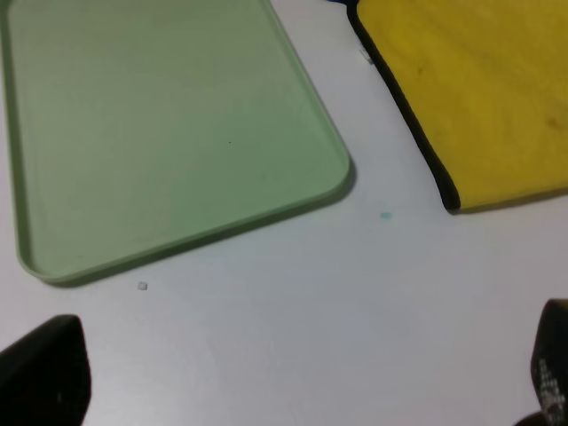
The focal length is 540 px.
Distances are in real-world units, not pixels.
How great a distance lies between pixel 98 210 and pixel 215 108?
0.138 meters

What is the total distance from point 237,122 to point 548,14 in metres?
0.313

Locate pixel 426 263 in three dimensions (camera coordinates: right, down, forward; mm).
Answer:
(105, 39, 398)

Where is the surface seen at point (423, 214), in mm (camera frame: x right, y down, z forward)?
(109, 3, 420)

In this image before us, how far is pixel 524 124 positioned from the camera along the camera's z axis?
0.455 metres

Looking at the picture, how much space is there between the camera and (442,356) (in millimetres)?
361

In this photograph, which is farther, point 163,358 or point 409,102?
point 409,102

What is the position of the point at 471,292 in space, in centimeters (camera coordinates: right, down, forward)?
(13.3, 5.8, 38.3)

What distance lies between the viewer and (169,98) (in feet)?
1.659

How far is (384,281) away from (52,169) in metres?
0.297

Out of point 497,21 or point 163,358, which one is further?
point 497,21

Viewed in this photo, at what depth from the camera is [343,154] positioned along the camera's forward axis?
1.480 ft

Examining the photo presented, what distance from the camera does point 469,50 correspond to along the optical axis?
1.656 ft

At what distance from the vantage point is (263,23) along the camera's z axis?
21.72 inches

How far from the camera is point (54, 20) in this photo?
0.580 meters

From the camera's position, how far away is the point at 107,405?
362mm

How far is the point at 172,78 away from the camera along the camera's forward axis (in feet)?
1.705

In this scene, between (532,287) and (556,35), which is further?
(556,35)

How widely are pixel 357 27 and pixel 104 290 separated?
34.4 cm

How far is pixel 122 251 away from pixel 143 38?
0.805 ft

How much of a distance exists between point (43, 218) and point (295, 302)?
220 mm
